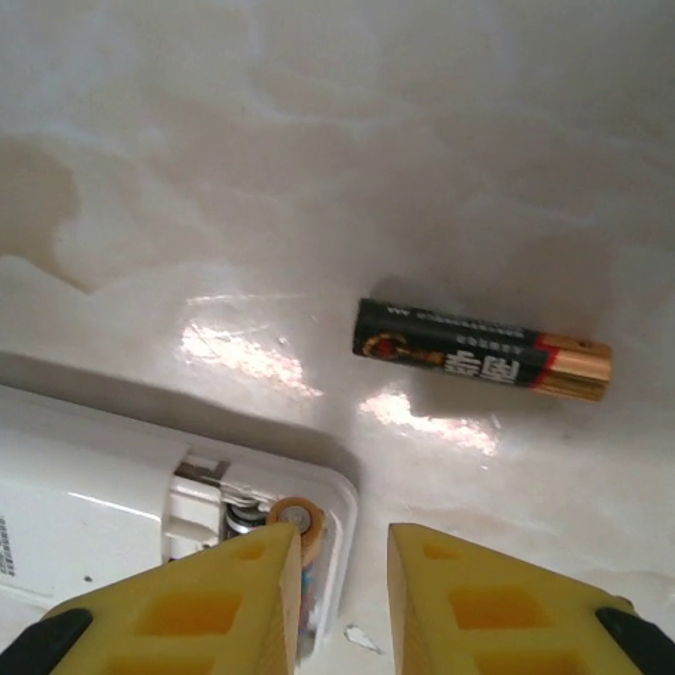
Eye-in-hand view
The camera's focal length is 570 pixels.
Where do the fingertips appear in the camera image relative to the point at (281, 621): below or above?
above
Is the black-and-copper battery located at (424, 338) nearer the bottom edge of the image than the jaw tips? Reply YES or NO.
NO
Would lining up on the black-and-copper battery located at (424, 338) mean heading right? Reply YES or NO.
YES
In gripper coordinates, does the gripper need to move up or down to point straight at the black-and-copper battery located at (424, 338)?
up
